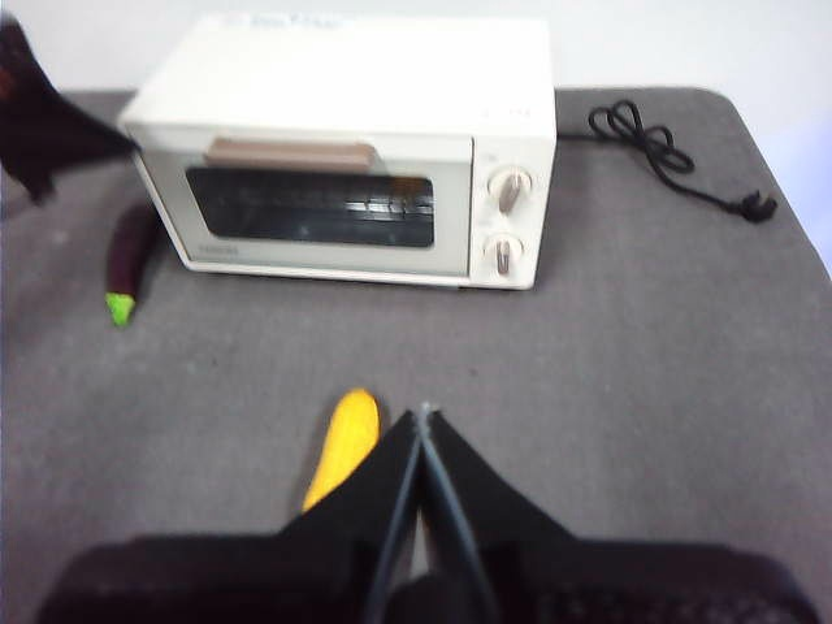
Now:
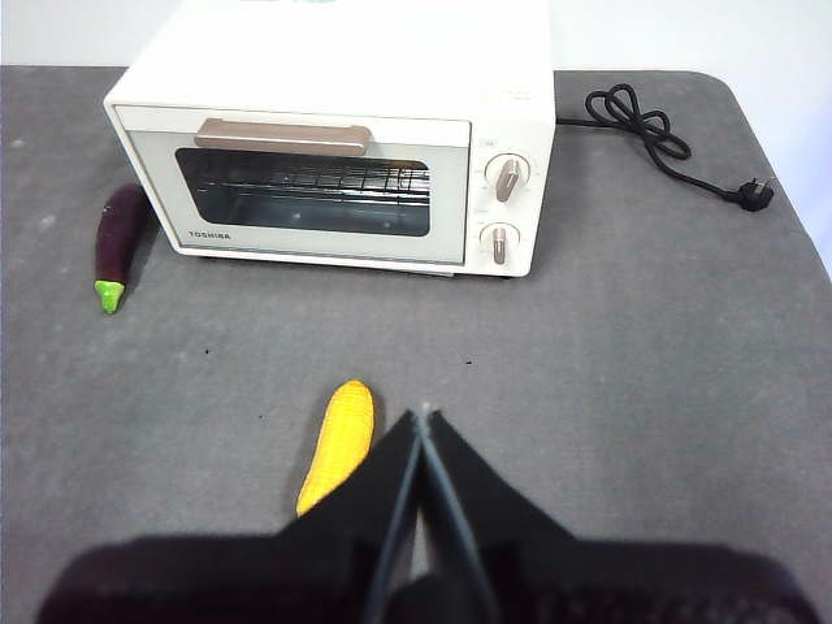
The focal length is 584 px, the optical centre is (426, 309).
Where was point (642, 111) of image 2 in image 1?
[645, 126]
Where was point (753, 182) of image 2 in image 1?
[756, 194]
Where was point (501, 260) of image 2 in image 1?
[505, 272]
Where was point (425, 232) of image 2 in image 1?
[430, 244]
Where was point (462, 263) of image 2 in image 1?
[466, 275]
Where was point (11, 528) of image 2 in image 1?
[20, 537]
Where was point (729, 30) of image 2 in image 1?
[730, 46]
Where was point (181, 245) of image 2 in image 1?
[191, 260]
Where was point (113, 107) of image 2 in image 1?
[126, 128]
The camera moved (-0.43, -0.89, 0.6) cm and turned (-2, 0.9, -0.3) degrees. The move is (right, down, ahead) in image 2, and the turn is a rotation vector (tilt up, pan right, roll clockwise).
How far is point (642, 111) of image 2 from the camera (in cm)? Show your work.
Same point in image 1: (645, 126)
Lens distortion: small
Corrected for the turn = (645, 126) rotated by (2, -0.9, 0.3) degrees = (638, 106)
Shift in y = 106 − 111 = -5 px, too small to triangulate
Depth by eye ≈ 81.5 cm
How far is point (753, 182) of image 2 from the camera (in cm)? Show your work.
Same point in image 1: (756, 194)
Lens distortion: small
Corrected for the turn = (756, 194) rotated by (2, -0.9, 0.3) degrees = (747, 175)
Shift in y = 175 − 182 = -7 px, too small to triangulate
Depth by eye ≈ 68.4 cm
